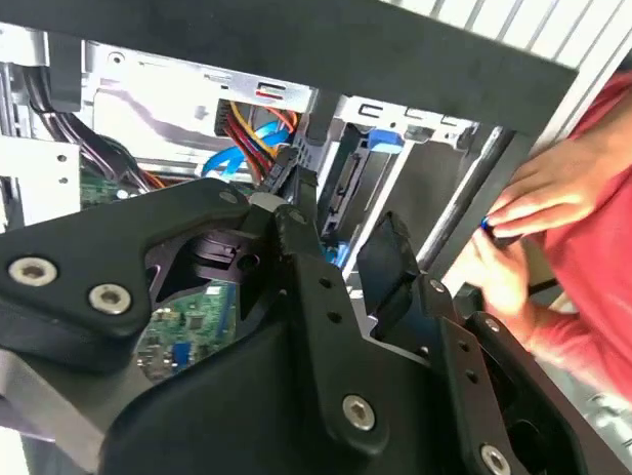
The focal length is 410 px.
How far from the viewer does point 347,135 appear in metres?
0.216

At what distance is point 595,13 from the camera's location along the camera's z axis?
1.276 ft

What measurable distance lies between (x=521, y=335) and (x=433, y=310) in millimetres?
727

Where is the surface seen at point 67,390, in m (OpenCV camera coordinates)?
(-0.039, 0.024, 0.062)

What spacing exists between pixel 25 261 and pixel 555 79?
22.6 centimetres

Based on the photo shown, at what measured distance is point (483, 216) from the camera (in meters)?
0.248

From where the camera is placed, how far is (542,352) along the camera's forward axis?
746 millimetres

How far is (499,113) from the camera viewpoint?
7.81 inches

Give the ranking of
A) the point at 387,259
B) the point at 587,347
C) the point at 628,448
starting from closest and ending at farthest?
1. the point at 387,259
2. the point at 587,347
3. the point at 628,448

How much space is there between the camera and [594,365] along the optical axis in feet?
2.212

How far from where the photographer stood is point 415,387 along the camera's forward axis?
0.084 m

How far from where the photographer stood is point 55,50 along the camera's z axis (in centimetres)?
12.9

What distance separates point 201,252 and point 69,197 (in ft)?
0.297

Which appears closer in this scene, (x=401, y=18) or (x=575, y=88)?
(x=401, y=18)

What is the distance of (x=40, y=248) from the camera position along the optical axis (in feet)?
0.229

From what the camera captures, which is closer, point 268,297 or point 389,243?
point 268,297

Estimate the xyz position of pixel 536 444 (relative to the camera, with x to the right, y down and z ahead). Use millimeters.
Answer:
(50, 47, 92)

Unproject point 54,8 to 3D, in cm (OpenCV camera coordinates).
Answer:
(-7.7, -6.8, 11.8)

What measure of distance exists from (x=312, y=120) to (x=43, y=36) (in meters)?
0.098

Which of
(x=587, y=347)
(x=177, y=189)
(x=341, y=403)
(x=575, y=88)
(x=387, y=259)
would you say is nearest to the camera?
(x=341, y=403)

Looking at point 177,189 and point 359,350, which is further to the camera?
point 177,189

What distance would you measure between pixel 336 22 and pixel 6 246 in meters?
0.127

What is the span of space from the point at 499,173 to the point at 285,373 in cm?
19.7
